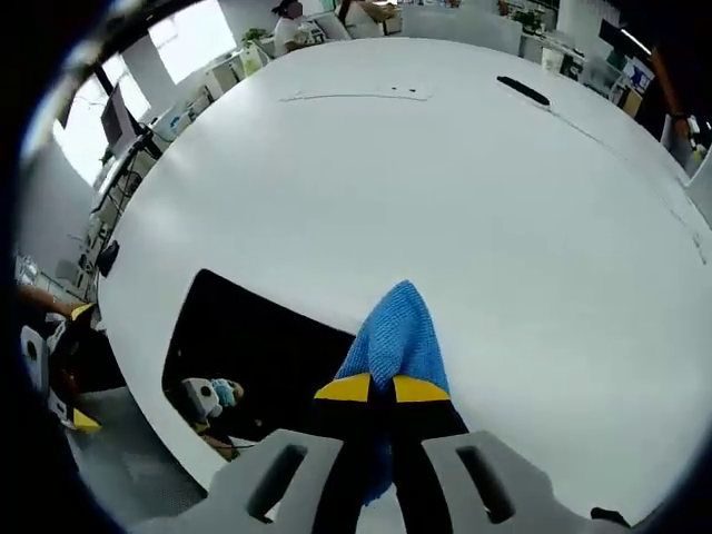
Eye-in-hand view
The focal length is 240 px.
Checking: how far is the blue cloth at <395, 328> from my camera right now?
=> about 10.7 cm
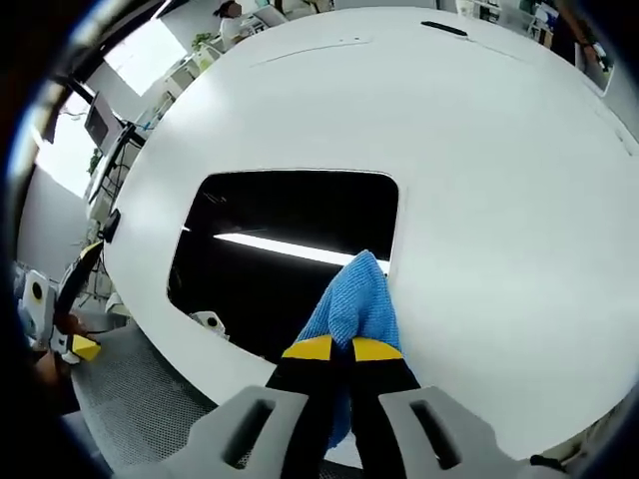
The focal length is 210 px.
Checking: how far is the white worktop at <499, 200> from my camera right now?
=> about 12.6 cm
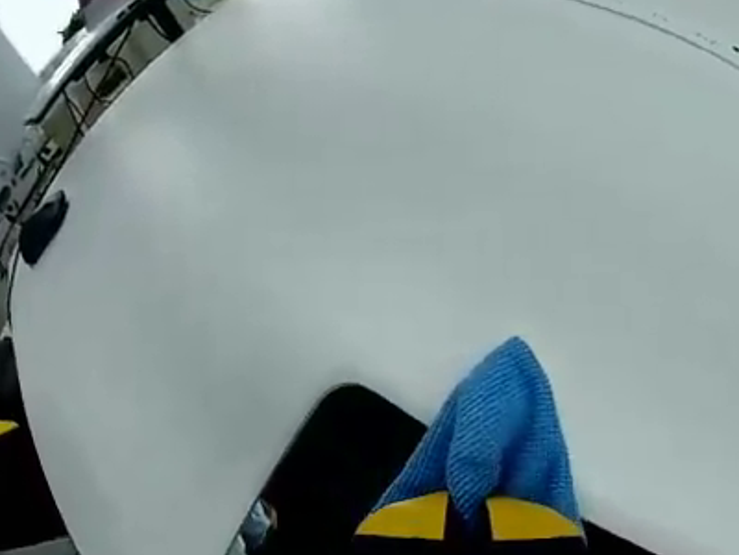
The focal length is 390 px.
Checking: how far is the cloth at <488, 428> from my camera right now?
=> about 9.8 cm
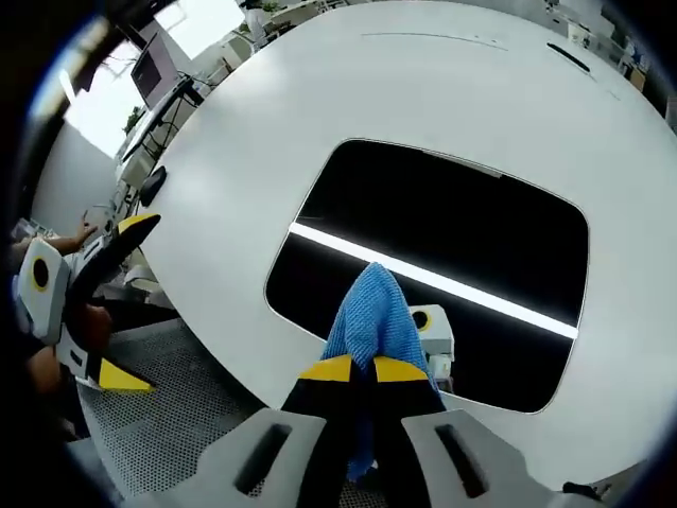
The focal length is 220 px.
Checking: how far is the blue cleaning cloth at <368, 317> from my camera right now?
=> about 10.5 cm
